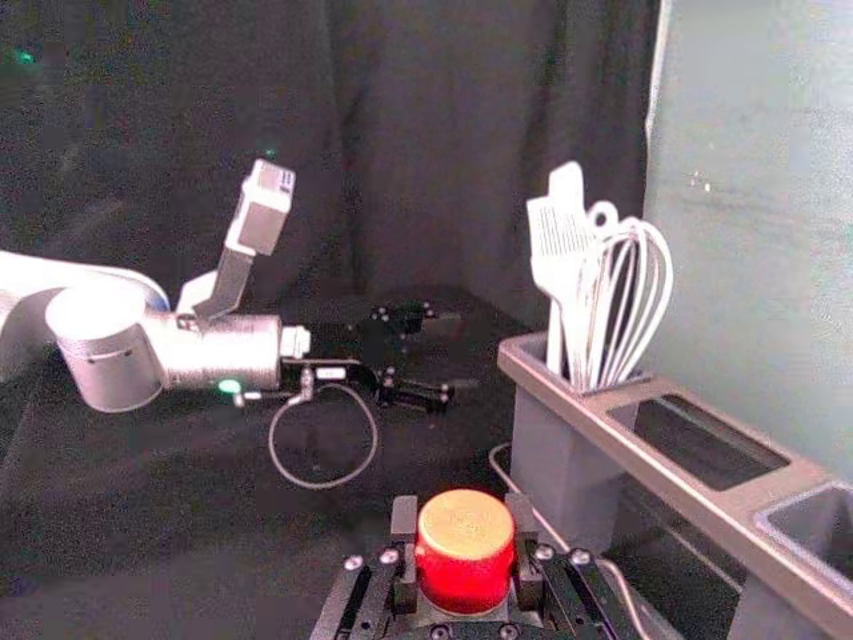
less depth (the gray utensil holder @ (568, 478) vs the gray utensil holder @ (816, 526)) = the gray utensil holder @ (816, 526)
